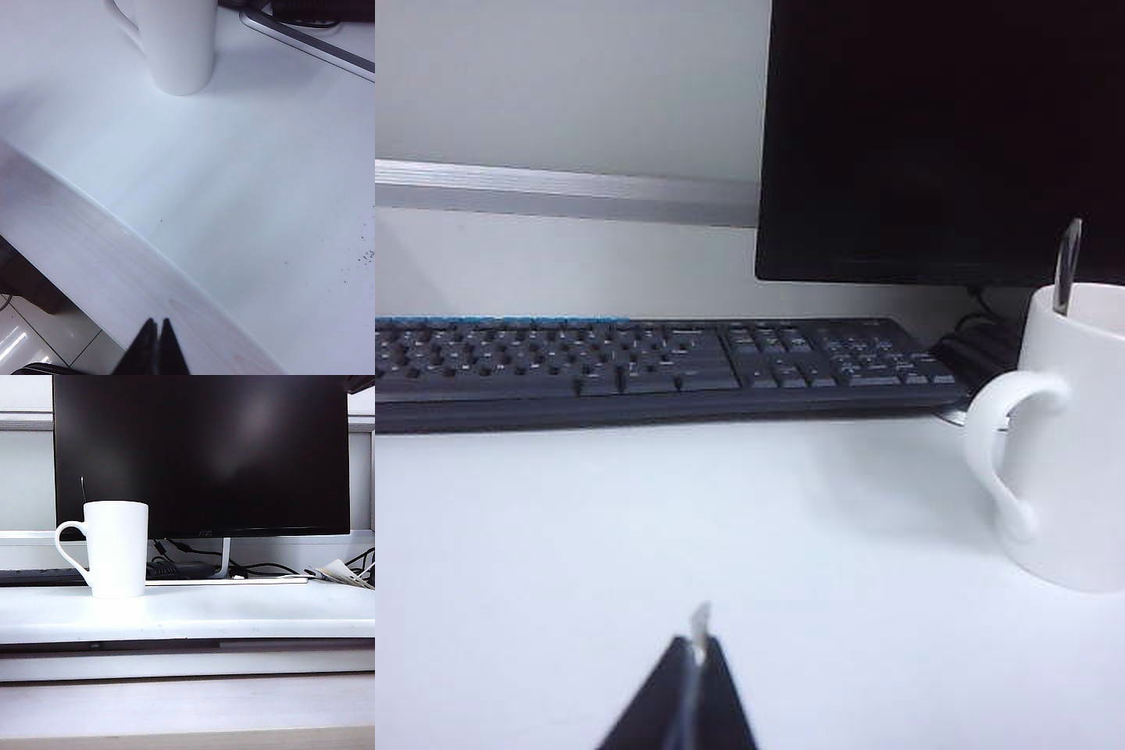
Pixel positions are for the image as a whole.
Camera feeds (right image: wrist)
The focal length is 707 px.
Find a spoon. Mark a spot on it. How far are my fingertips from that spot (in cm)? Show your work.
Where the fingertips would meet: pixel (698, 661), depth ≈ 9.5 cm
Spoon: pixel (1068, 270), depth ≈ 28.7 cm
Forward = object depth - fingertip depth = 28.7 - 9.5 = 19.2 cm
Right of the fingertips ≈ 13.0 cm
Down from the fingertips ≈ -8.1 cm
Total distance = √(forward² + right² + down²) = √(19.2² + 13.0² + (-8.1)²) = 24.6 cm
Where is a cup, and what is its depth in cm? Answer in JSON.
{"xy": [1107, 436], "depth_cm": 29.1}
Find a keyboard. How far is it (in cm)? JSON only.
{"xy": [600, 368], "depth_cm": 43.7}
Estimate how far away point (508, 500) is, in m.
0.348
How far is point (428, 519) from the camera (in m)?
0.329
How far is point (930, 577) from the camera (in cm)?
32.3
